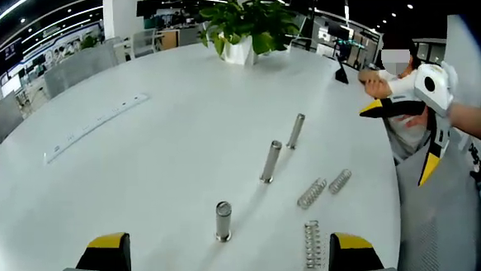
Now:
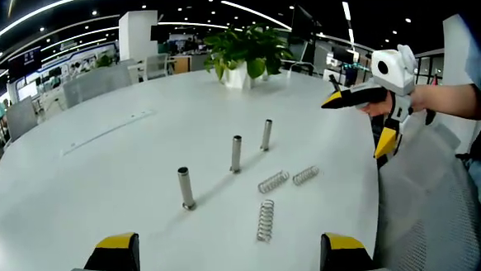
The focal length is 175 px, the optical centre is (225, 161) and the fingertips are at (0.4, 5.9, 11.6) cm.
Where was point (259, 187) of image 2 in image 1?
[299, 202]
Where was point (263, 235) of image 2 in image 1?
[311, 263]
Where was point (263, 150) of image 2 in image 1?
[290, 148]
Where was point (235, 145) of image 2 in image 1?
[272, 152]
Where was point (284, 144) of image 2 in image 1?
[309, 139]
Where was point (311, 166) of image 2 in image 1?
[343, 169]
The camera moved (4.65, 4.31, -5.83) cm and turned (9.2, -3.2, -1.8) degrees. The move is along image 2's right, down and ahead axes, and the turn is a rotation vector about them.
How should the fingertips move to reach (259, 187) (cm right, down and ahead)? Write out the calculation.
Match in image 1: (299, 202)
Lens distortion: too large to triangulate
Depth by eye ≈ 22.7 cm
Right of the camera = (x − centre x) × depth ÷ focal length = (259 − 225) × 22.7 ÷ 175 = 4.4 cm
Down from the camera = (y − centre y) × depth ÷ focal length = (187 − 161) × 22.7 ÷ 175 = 3.4 cm
Offset = (right, down, depth) − fingertips = (4.4, 3.4, 22.7) − (0.4, 5.9, 11.6) = (4.0, -2.5, 11.1) cm
Is that point where the fingertips would close? no
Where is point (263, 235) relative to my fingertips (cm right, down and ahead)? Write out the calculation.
Match in image 1: (311, 263)
Lens distortion: too large to triangulate
Depth by eye ≈ 17.5 cm
Right of the camera ≈ 4.1 cm
Down from the camera ≈ 8.1 cm
Offset = (right, down, depth) − fingertips = (4.1, 8.1, 17.5) − (0.4, 5.9, 11.6) = (3.7, 2.2, 5.9) cm
Is that point where the fingertips would close? no
